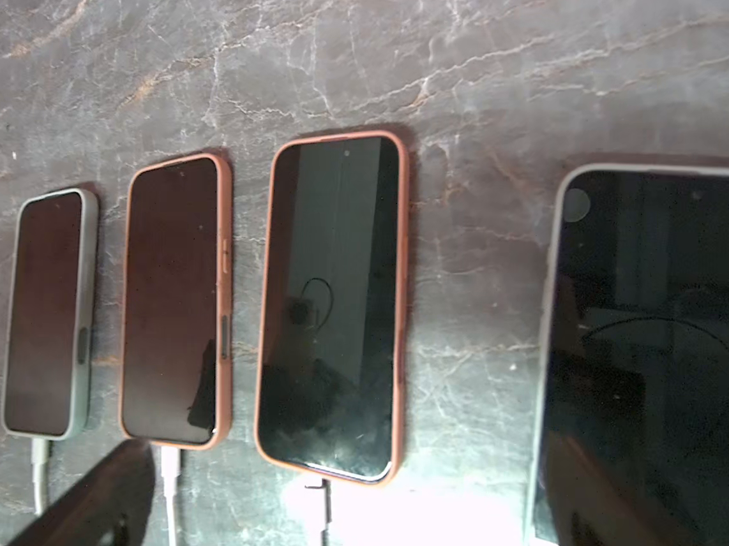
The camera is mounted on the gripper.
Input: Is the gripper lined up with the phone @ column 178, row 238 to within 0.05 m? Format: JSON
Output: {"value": false}
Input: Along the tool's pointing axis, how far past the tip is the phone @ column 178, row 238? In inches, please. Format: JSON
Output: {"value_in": 6.3}
